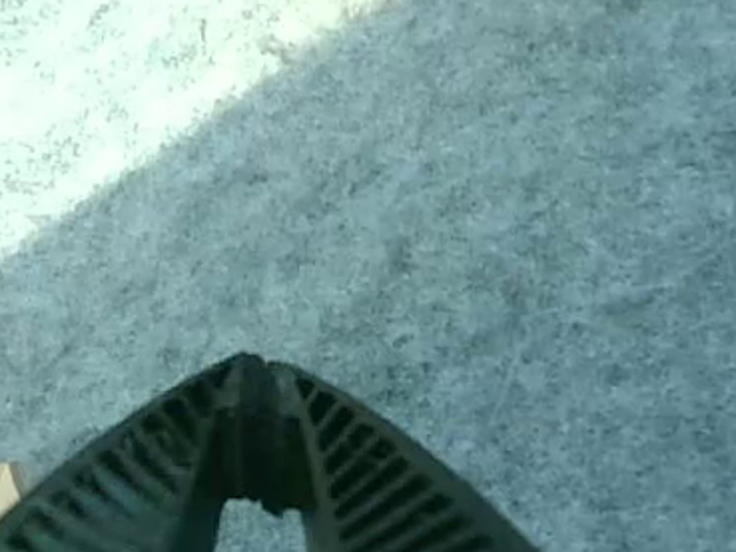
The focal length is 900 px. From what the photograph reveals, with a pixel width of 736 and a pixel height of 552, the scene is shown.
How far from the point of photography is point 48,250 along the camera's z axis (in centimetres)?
20.9

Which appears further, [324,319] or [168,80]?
[168,80]

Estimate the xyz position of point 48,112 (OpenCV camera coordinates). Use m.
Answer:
(-0.080, -0.041, 0.219)

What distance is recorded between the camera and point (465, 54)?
0.194 m

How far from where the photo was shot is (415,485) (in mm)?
105

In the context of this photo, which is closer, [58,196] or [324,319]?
[324,319]

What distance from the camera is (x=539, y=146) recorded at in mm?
185

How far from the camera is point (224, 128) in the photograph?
20.5 cm

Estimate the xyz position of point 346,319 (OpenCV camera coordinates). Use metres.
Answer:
(-0.005, 0.009, 0.186)

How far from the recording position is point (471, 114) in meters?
0.191

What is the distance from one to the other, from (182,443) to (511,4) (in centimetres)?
12.7

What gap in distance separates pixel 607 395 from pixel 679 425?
0.043ft

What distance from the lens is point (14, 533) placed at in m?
0.094

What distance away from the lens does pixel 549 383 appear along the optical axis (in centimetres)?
17.4

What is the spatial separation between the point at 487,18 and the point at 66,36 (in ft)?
0.352

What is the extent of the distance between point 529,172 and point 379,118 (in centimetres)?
3.5

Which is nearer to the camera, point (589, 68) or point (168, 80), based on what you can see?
point (589, 68)

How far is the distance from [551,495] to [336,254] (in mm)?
63

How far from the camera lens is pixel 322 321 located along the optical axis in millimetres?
187

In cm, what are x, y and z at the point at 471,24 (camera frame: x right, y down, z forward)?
(2.3, -5.5, 19.6)

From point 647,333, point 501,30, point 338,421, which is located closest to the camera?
point 338,421

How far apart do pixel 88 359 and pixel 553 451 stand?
0.332ft

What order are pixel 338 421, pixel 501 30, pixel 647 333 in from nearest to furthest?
pixel 338 421 → pixel 647 333 → pixel 501 30
